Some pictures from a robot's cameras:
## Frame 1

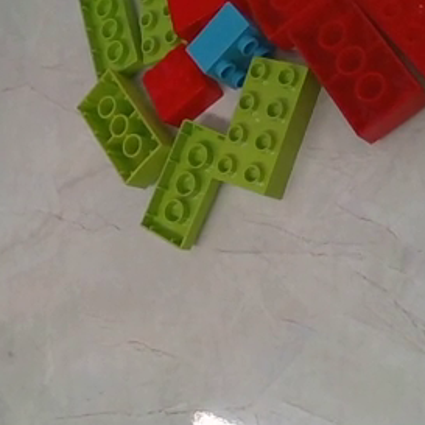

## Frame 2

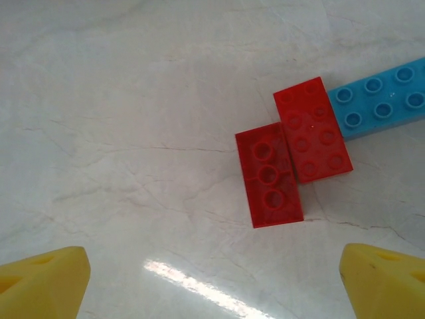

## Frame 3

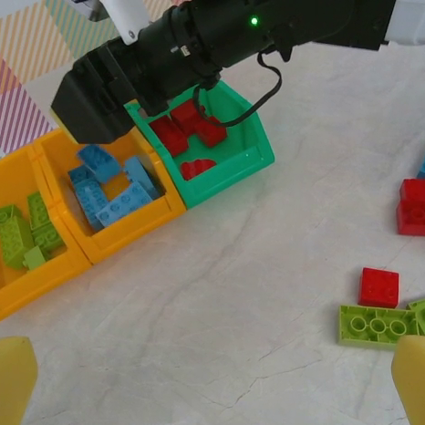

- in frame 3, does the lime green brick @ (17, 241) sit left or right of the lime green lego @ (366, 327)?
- Left.
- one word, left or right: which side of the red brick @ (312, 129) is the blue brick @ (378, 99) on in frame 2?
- Right.
